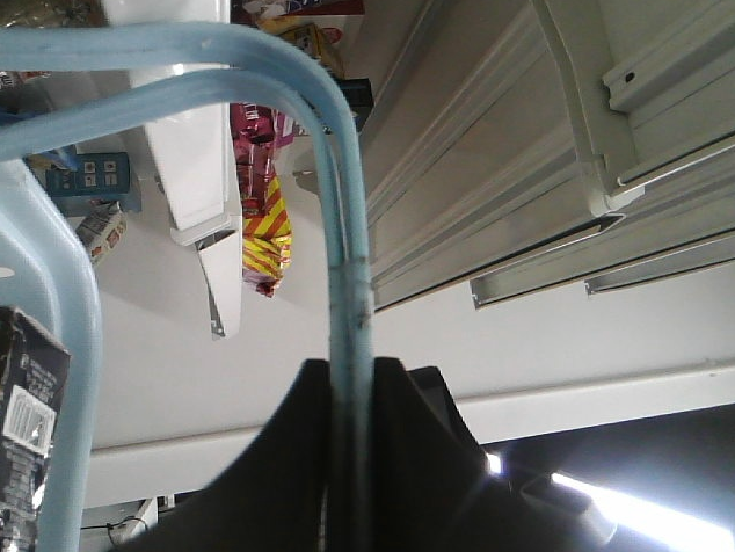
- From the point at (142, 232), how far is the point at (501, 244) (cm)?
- 95.9 centimeters
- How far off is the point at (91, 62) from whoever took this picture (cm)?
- 13.3 centimeters
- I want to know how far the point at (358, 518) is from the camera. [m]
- 0.093 meters
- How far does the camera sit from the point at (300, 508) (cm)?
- 6.9 centimeters
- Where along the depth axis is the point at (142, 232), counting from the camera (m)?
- 1.306 meters
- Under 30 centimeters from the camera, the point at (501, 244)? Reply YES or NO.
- NO
